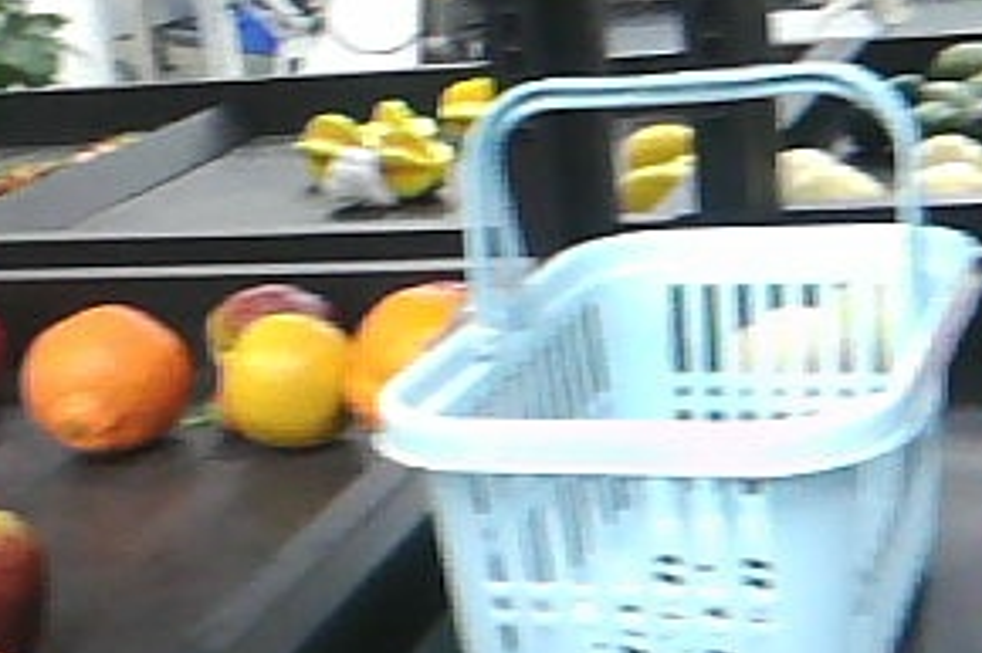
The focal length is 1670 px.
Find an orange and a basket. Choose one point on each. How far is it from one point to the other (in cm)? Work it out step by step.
Orange: at (103, 377), depth: about 101.9 cm
Basket: at (601, 451), depth: about 55.9 cm
Difference in the image plane: about 31.9 cm
Depth difference = 101.9 - 55.9 = 46.0 cm
Straight-line distance = sqrt(difference in the image plane^2 + depth difference^2) = sqrt(31.9^2 + 46.0^2) = 56.0 cm
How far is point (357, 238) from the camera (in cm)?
126.5
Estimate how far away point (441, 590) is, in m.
0.746
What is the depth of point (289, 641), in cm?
62.9
